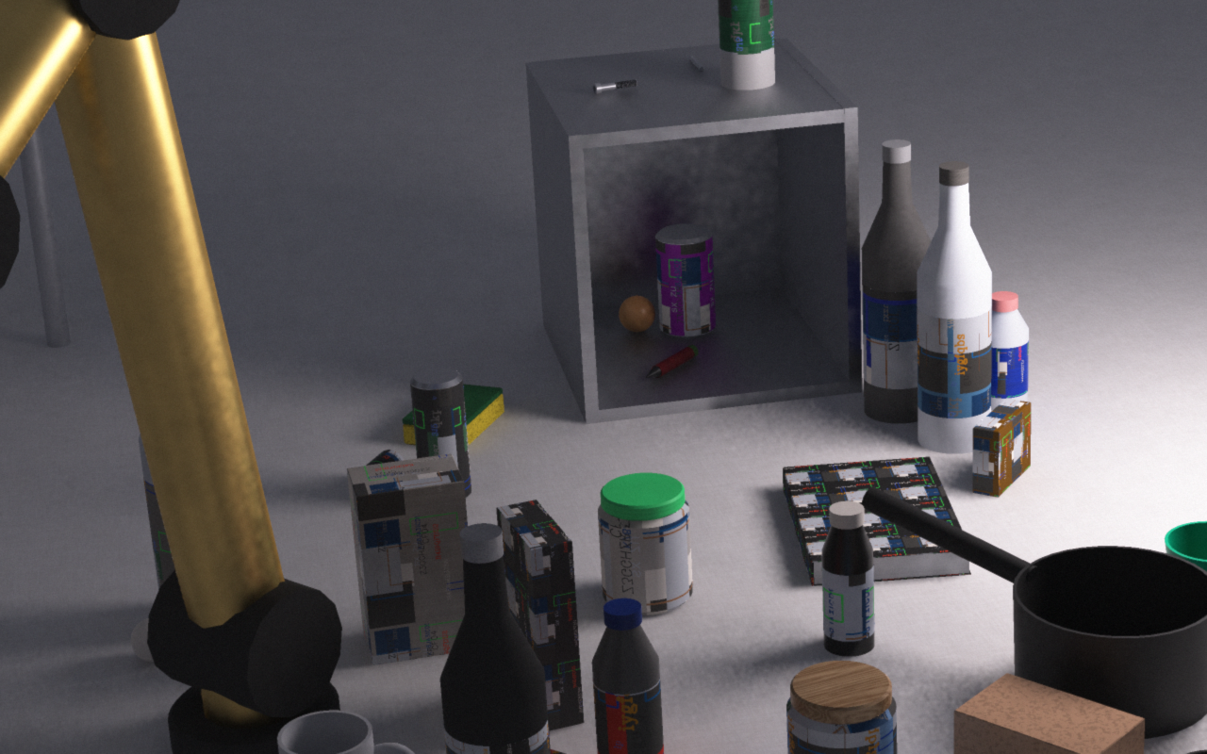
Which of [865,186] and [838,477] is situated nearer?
[838,477]

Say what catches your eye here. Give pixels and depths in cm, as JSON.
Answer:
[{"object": "bottle", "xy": [892, 294], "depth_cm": 258.9}]

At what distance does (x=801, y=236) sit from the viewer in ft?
9.425

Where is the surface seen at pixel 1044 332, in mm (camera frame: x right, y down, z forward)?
(514, -52, 2871)

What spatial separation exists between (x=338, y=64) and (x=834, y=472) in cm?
198.9

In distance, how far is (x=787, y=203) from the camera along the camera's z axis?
292.7cm

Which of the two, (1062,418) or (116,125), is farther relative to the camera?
(1062,418)

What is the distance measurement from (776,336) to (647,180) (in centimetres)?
25.0

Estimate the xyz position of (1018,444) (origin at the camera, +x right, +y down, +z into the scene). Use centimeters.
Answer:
(41.9, 6.8, 248.1)

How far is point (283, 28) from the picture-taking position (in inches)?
176.99

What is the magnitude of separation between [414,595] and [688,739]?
294 millimetres

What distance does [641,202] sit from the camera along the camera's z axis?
9.665 feet

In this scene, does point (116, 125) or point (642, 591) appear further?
point (642, 591)

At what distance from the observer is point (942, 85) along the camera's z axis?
389.4cm

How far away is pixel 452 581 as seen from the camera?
2.186m

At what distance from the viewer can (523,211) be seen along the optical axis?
11.170ft

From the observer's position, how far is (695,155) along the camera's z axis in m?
2.936

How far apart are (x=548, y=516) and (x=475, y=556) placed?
0.340 metres
